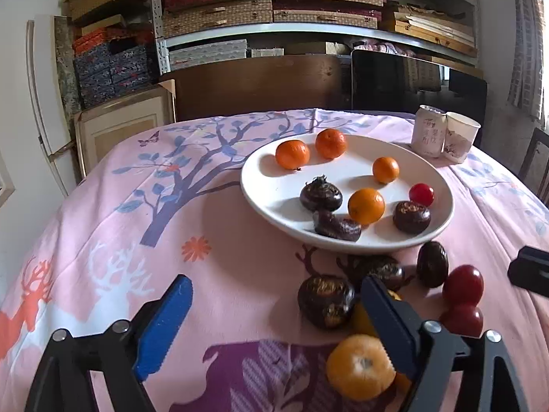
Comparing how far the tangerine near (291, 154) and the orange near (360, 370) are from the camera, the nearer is the orange.
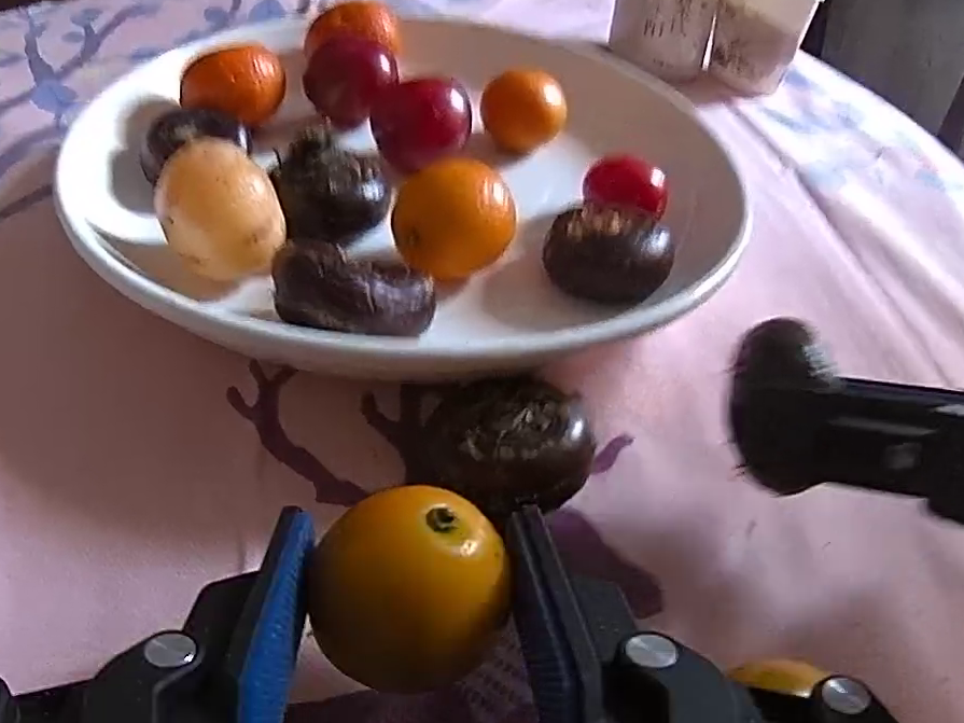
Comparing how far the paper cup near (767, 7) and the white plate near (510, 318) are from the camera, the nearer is the white plate.
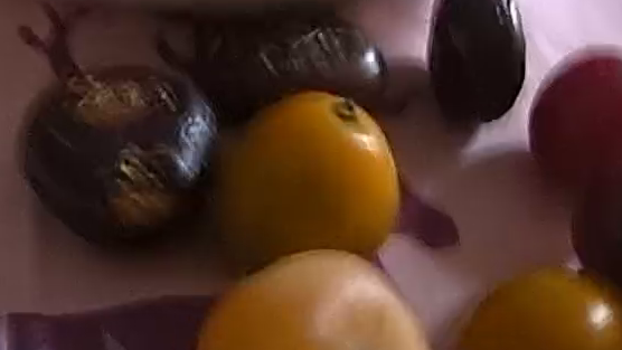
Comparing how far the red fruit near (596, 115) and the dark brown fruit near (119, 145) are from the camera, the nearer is the dark brown fruit.
